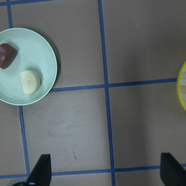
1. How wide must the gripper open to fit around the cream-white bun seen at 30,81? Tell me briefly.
I'd say 0.047m.
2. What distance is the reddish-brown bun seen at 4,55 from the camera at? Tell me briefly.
Approximately 0.447m.
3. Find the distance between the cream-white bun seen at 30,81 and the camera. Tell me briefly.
About 0.450m.
